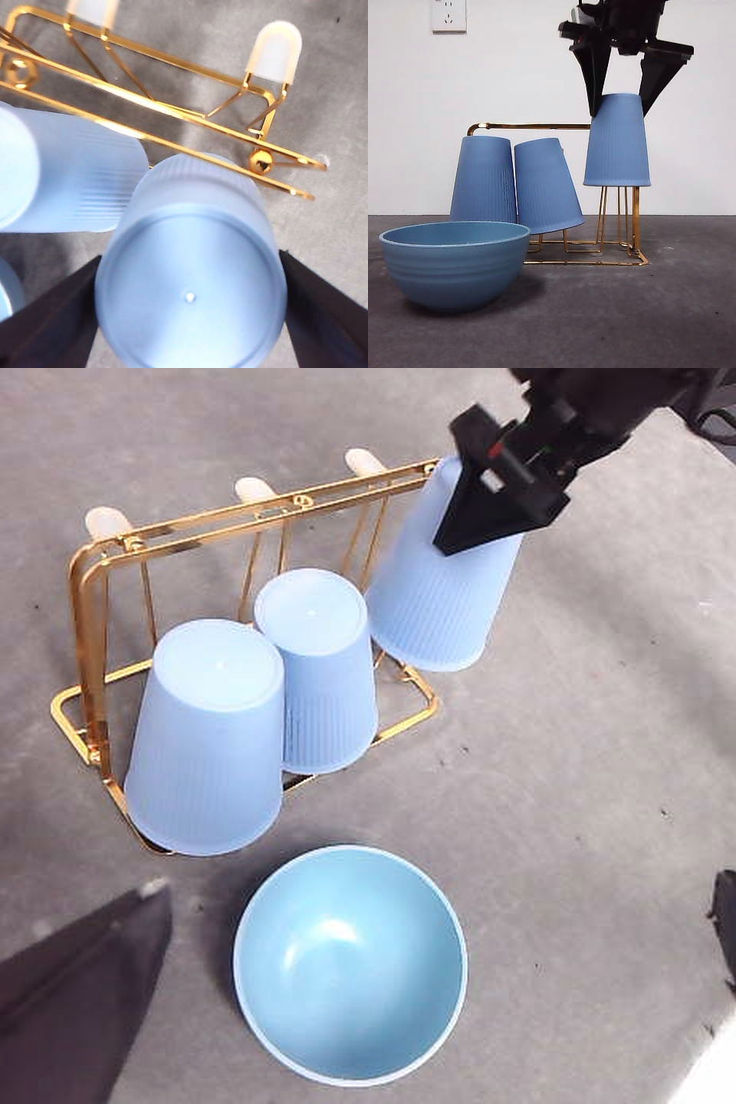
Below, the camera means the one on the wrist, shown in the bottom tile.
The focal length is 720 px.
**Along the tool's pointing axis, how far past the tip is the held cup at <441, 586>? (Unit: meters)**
Roughly 0.306 m.

